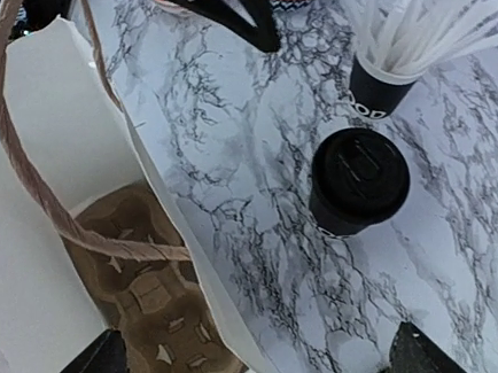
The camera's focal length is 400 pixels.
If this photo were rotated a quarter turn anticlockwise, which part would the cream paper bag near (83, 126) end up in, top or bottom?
Bottom
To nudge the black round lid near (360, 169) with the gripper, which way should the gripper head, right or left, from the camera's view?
Right
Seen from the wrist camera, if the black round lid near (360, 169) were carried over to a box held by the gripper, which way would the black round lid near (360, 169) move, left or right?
Left
